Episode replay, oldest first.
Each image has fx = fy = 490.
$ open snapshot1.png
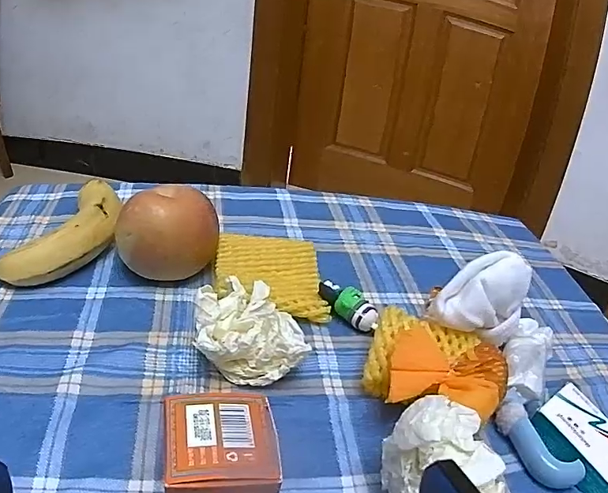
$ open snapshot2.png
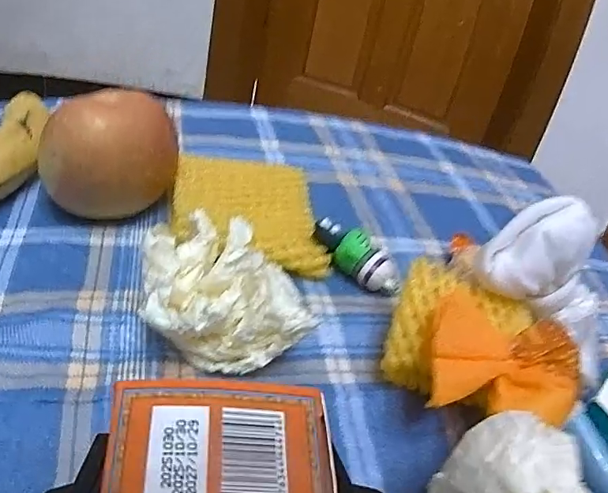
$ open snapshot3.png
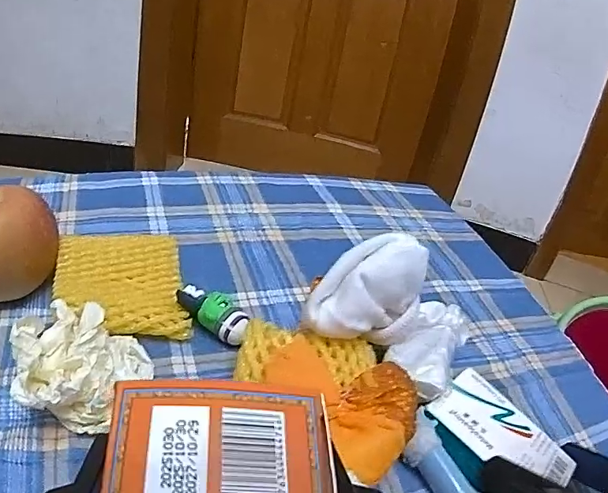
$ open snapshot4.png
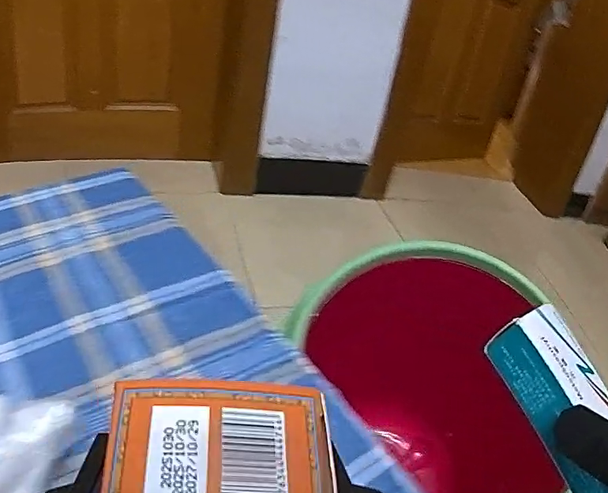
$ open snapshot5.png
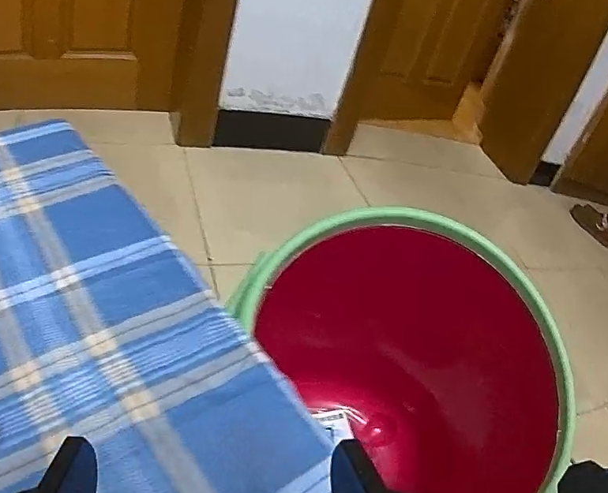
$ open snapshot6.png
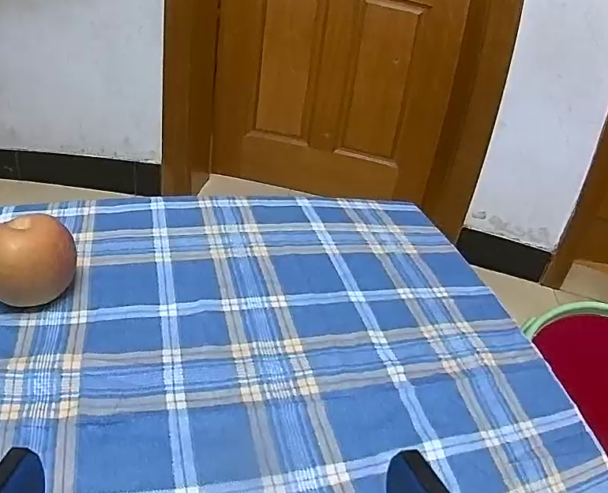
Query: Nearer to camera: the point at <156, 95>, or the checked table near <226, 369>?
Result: The checked table near <226, 369>.
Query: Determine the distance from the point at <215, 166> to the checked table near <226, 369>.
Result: ~1537 millimetres.
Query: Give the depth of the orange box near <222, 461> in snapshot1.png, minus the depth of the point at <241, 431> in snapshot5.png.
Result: -29 millimetres.
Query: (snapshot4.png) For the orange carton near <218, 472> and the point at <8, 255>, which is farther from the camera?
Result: The point at <8, 255>.
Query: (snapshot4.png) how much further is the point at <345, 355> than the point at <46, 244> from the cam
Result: ~133 millimetres.
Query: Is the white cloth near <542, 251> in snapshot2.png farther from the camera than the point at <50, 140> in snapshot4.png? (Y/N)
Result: N.
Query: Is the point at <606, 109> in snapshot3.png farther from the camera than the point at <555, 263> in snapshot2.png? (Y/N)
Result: Y.
